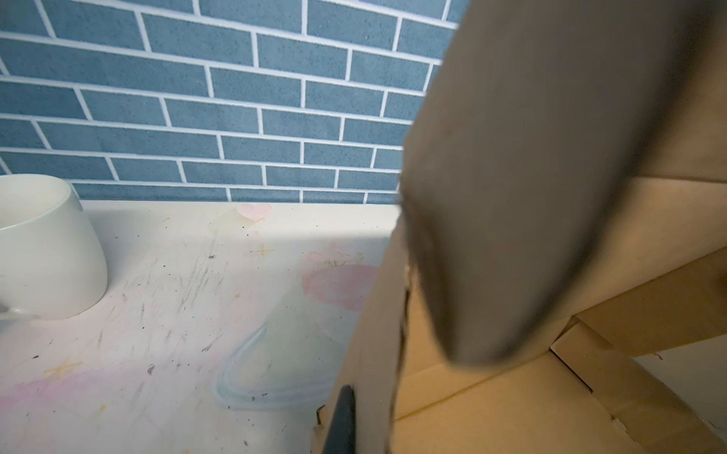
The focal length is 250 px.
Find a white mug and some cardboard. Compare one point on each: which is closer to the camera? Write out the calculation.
White mug: pixel (54, 276), depth ≈ 21.0 cm
Cardboard: pixel (531, 410), depth ≈ 25.4 cm
Depths: 21.0 < 25.4
Closer: white mug
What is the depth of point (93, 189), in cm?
39.8
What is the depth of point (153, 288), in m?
0.280
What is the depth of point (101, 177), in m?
0.391
